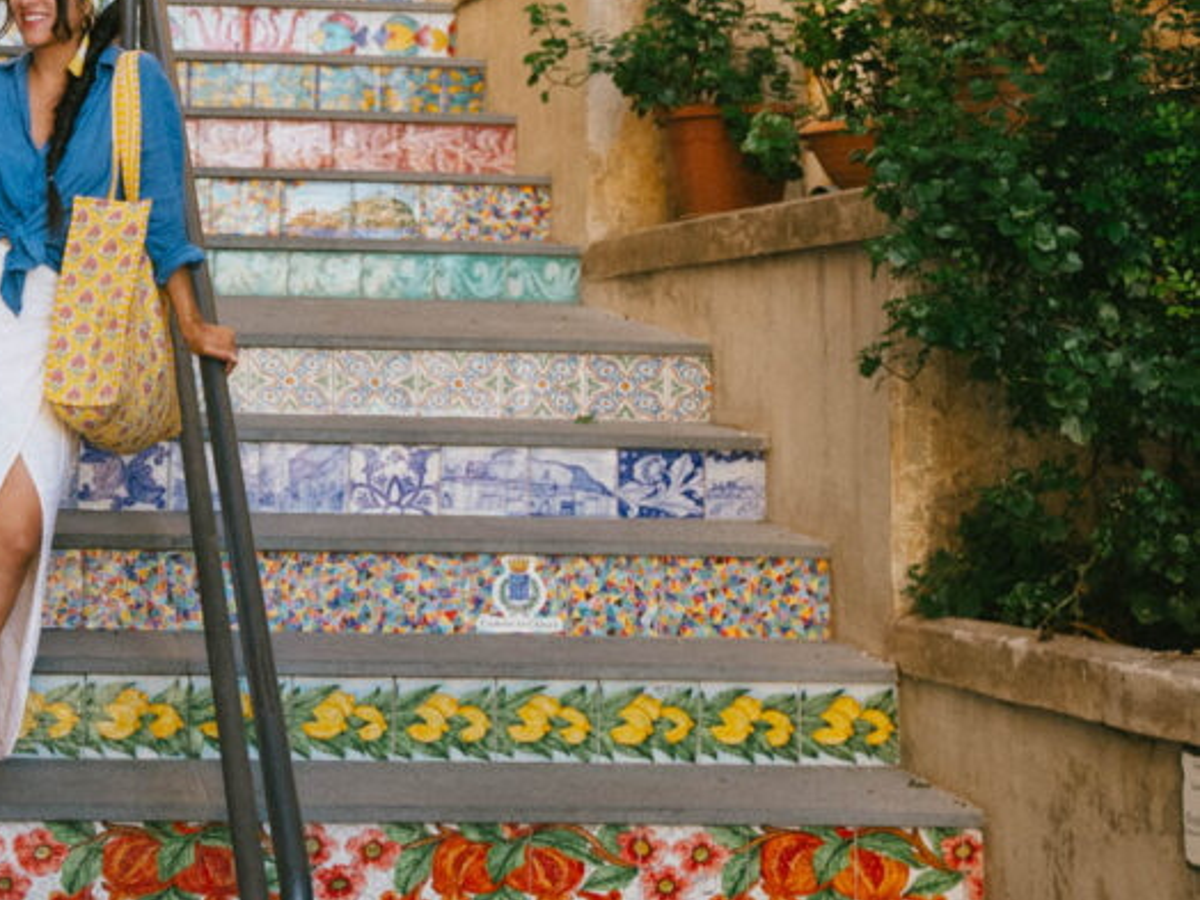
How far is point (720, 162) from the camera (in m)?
5.762
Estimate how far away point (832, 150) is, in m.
5.072
